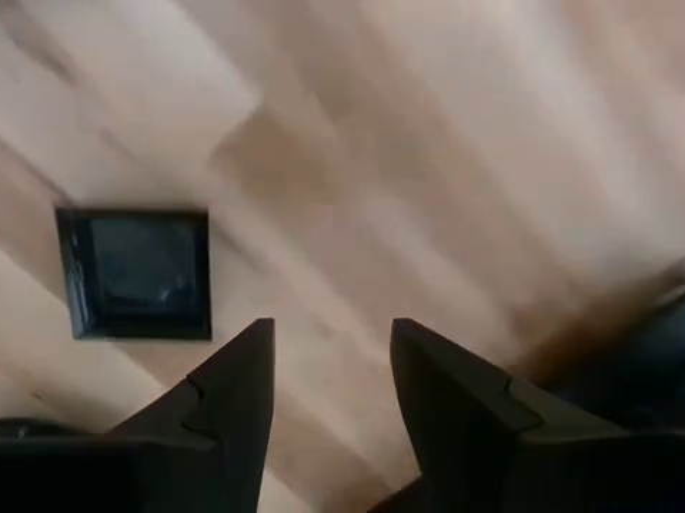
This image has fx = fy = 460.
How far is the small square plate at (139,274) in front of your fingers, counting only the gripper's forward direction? About 10 centimetres.
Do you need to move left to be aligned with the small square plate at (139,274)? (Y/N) Y
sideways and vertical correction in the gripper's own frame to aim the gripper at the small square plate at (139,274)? Left 8 centimetres, then down 3 centimetres.
